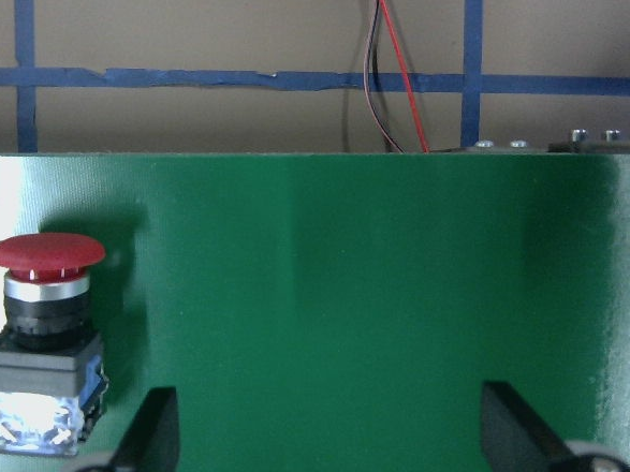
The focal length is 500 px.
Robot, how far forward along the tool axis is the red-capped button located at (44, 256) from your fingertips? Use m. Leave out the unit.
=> 0.02
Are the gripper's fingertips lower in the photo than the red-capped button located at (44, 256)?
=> yes
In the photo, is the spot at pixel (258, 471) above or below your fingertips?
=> below
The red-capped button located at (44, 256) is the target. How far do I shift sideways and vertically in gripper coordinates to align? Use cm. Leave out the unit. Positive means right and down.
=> (-10, -4)
